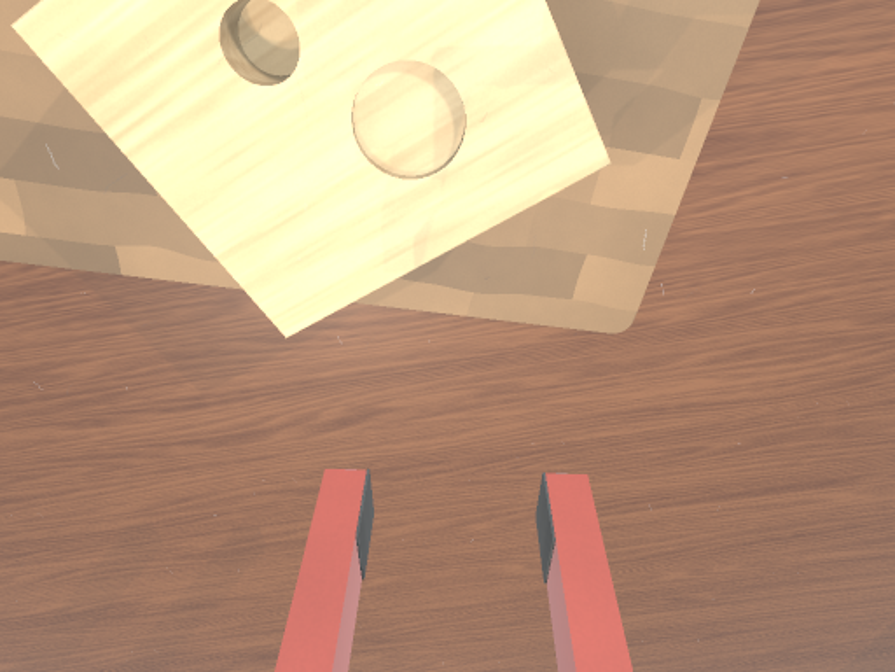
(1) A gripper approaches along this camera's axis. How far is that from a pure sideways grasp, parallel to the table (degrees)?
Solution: 57
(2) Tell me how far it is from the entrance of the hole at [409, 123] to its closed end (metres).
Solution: 0.004
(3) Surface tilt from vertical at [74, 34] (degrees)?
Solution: 90
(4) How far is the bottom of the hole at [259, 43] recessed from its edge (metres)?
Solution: 0.018
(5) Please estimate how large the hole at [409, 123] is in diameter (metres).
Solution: 0.032
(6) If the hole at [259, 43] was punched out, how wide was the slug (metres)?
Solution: 0.021
